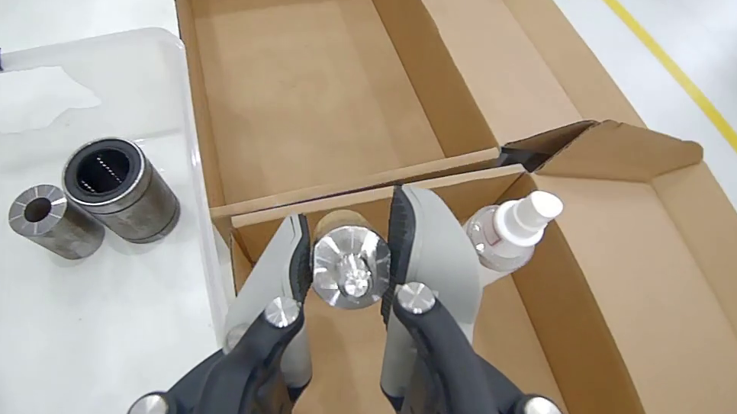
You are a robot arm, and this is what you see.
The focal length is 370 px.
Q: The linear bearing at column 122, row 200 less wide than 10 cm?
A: yes
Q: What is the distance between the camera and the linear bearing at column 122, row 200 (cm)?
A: Close to 22.5 cm.
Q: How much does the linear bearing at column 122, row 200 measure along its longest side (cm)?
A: close to 8.2 cm
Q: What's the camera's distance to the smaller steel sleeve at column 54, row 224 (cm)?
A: 23.1 cm or so.
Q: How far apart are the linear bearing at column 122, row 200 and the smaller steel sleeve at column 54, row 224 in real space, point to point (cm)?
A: roughly 5.4 cm
